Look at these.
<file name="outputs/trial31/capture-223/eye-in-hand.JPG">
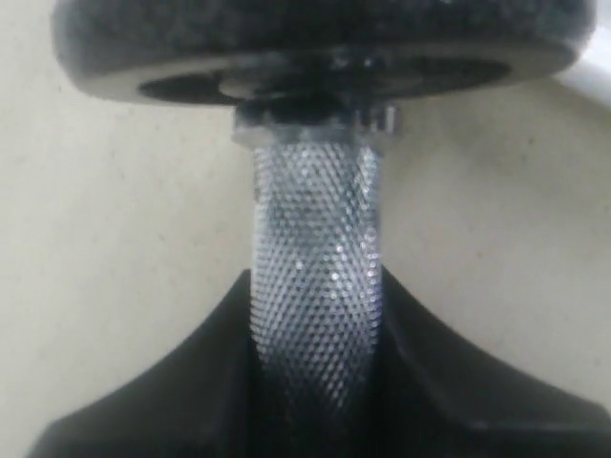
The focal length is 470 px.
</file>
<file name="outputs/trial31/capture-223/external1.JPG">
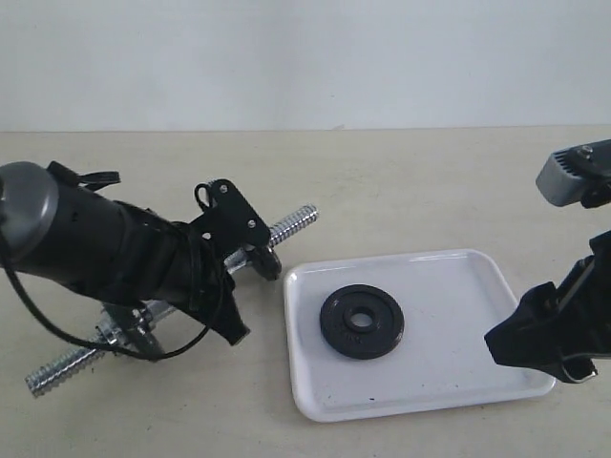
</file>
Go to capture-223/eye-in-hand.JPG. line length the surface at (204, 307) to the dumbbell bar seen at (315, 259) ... 75 millimetres.
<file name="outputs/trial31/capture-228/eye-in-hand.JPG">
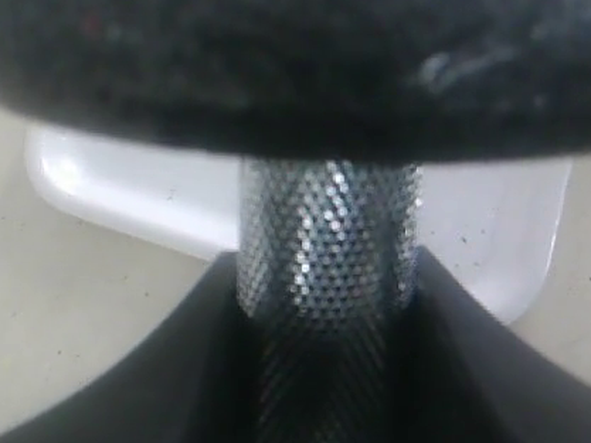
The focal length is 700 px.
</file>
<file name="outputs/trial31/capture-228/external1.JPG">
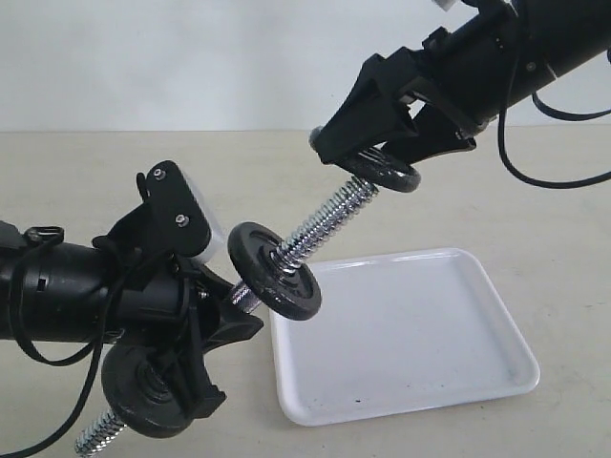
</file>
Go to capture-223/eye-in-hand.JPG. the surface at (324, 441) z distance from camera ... 85 millimetres.
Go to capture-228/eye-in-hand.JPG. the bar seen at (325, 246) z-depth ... 91 millimetres.
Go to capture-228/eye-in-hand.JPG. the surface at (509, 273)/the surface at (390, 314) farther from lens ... The surface at (509, 273).
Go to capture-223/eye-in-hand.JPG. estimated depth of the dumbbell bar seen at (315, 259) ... 86 millimetres.
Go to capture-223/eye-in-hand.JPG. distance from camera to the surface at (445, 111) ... 124 millimetres.
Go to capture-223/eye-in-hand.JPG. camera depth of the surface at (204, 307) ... 150 millimetres.
